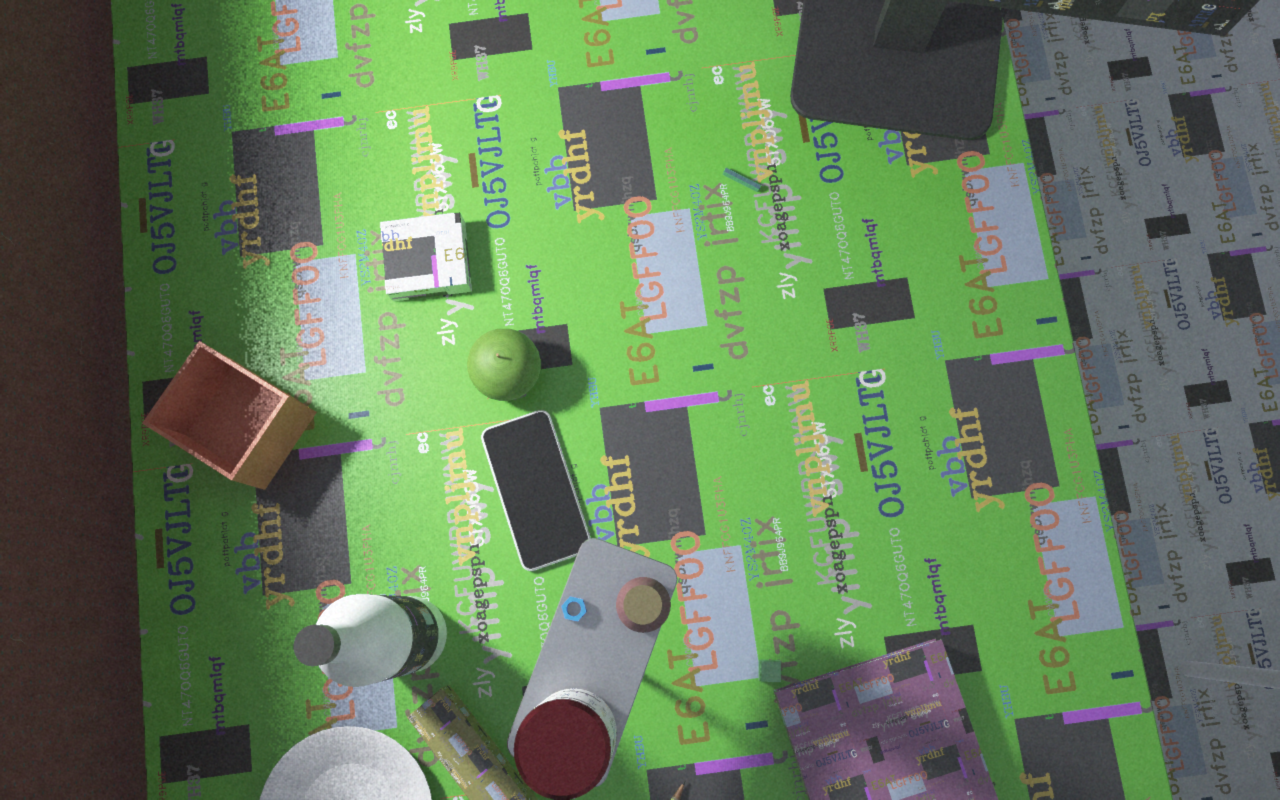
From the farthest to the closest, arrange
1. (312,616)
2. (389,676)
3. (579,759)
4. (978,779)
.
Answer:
1. (312,616)
2. (978,779)
3. (389,676)
4. (579,759)

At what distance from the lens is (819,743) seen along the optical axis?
103.4 centimetres

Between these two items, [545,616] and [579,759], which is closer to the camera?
[579,759]

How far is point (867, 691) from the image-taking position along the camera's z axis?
1042 mm

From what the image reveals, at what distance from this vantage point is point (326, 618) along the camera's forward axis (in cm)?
88.2

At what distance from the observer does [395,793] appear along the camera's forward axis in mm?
1054

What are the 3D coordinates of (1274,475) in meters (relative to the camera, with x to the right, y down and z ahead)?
(1.192, 0.142, 2.022)

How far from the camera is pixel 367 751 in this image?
1056mm

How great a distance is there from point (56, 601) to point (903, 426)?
841 millimetres

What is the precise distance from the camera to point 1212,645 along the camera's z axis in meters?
1.967

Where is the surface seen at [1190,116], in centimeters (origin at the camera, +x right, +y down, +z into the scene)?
(110.4, -56.9, 215.9)

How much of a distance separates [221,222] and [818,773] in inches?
33.35

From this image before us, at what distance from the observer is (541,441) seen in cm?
111.2

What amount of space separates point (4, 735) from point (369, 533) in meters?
0.357

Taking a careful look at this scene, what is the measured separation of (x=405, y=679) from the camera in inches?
42.46

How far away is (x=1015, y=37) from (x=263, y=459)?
1793 millimetres
